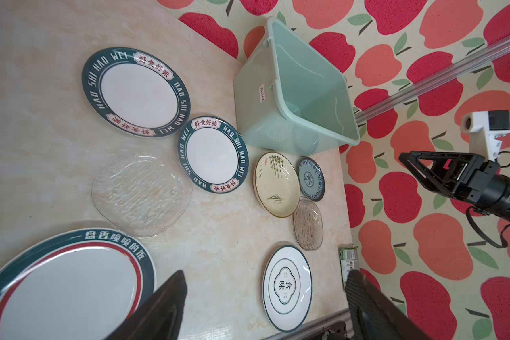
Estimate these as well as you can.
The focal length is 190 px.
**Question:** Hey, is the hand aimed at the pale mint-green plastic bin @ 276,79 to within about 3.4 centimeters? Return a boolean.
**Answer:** False

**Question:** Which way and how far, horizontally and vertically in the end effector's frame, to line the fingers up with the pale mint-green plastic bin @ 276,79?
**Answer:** 0.023 meters to the right; 0.064 meters up.

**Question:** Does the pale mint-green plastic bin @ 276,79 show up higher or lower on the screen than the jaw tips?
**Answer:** Higher.

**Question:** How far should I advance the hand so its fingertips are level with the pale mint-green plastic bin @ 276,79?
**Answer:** 0.363 meters.

